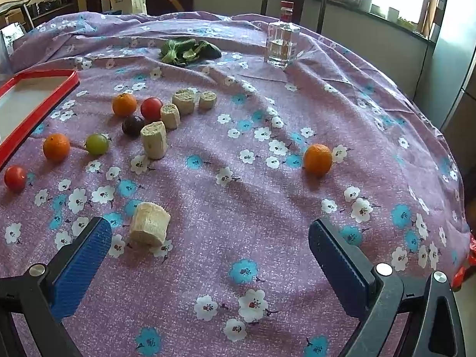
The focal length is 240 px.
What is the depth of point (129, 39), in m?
0.545
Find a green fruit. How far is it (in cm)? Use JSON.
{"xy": [96, 143], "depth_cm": 25.8}
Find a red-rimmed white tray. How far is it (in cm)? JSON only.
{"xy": [29, 96], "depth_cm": 37.5}
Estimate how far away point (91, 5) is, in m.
1.527
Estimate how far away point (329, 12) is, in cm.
118.7
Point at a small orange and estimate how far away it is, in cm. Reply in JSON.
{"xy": [317, 157], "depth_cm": 24.0}
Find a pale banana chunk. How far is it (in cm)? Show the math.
Pixel: (149, 220)
Edge pixels: (131, 220), (167, 228)
Span in the image = √((167 − 131)² + (228 − 220)²) = 37 px
True span ≈ 3.1 cm
Distance = focal length × true span / span in the image = 240 × 3.1 / 37 = 20.1 cm
